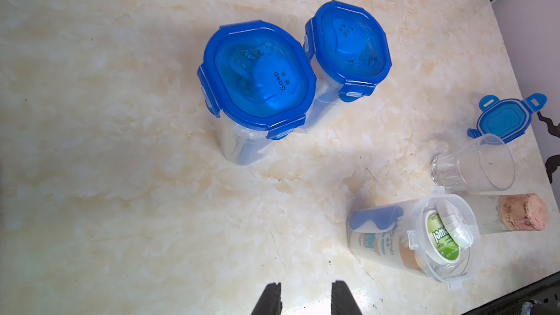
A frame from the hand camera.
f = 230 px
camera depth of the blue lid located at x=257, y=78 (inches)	6.5
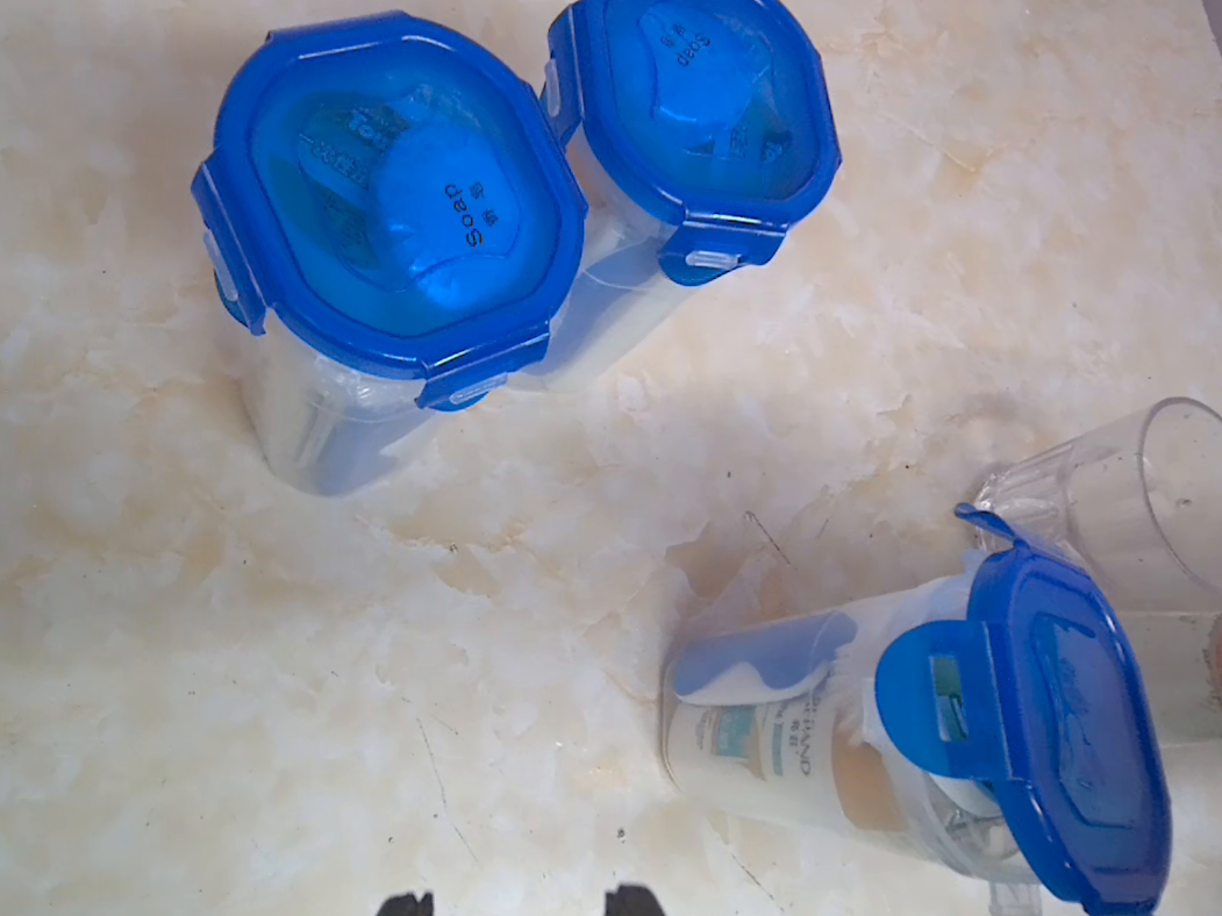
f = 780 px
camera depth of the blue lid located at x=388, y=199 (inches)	6.8
